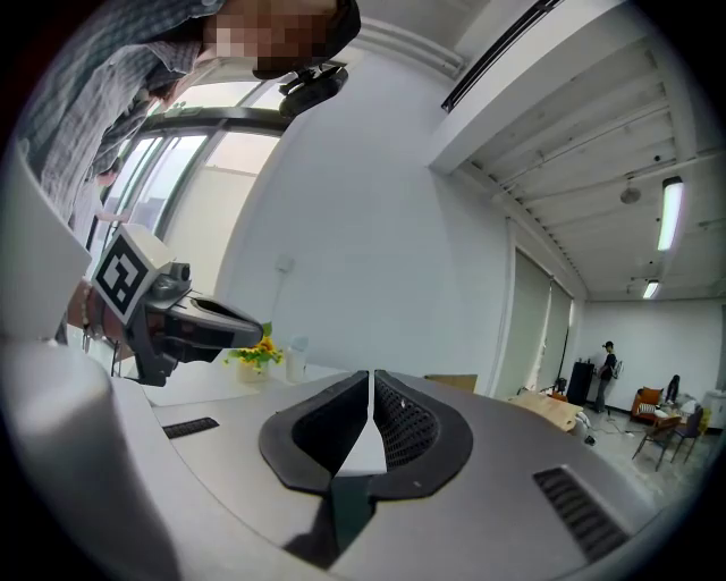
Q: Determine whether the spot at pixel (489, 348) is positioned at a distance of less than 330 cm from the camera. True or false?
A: true
